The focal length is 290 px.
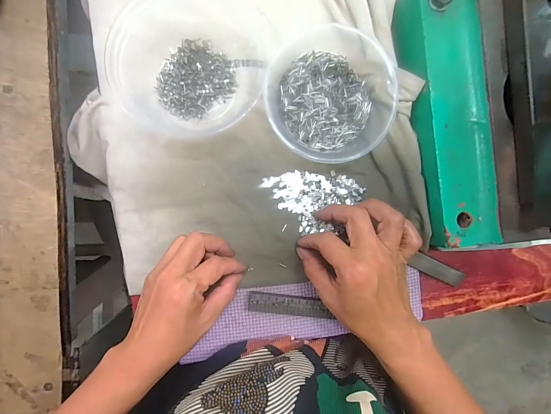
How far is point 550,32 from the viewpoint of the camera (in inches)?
9.46

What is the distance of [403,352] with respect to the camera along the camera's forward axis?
24.6 cm

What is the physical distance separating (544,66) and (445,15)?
94 mm

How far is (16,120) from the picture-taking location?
0.841 ft

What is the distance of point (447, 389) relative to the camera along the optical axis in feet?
0.83

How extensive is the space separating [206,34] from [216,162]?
0.13m

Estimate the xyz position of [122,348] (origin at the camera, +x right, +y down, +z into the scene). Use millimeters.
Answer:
(-130, 120, 243)

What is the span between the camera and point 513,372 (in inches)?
45.76

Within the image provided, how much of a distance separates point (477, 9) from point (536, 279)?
0.30m

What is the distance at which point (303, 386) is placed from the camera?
0.22 m

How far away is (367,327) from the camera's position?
0.809ft

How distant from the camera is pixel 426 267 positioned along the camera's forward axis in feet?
1.04

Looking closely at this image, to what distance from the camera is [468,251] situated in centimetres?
32.7

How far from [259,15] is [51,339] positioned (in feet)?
1.23

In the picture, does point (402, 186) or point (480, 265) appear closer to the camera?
point (402, 186)

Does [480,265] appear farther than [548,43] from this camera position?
Yes

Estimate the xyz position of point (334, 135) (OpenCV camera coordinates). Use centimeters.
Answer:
(5.9, -7.2, 28.7)

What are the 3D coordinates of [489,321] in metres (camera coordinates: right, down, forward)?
(0.843, 0.452, 1.129)

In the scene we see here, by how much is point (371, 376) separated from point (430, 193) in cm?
19.2

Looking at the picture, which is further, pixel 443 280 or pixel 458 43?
pixel 443 280

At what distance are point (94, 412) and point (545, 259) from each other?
48.2 cm
